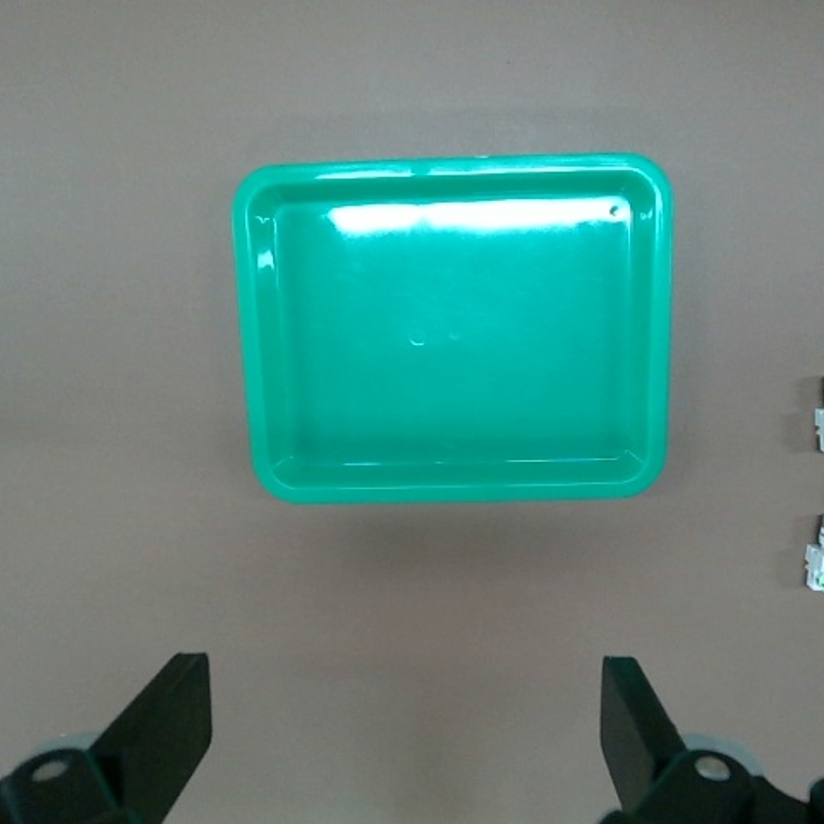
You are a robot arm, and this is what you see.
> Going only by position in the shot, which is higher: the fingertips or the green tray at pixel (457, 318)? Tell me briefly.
In the shot, the green tray at pixel (457, 318) appears higher than the fingertips.
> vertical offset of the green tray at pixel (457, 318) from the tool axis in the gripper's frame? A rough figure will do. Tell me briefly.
Around 11 cm up, I think.
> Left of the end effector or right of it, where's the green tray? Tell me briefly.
Right, I think.
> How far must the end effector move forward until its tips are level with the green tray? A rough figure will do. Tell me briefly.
Something like 39 cm.
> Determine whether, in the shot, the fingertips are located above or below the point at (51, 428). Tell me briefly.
In the shot, the fingertips are below the point at (51, 428).
